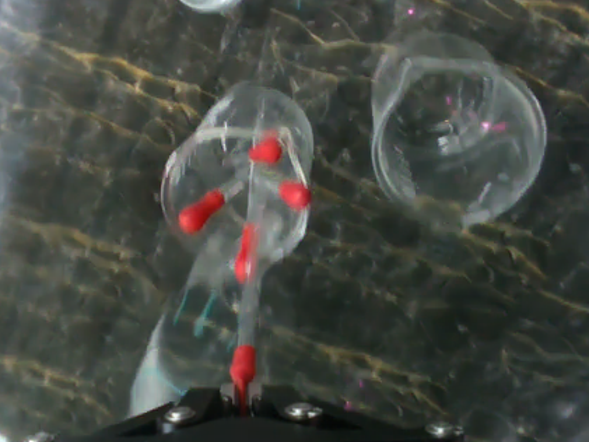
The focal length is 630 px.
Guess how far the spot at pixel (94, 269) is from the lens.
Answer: 504 mm
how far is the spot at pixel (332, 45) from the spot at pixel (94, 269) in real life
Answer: 258 mm
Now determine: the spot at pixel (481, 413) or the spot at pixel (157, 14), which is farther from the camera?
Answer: the spot at pixel (481, 413)
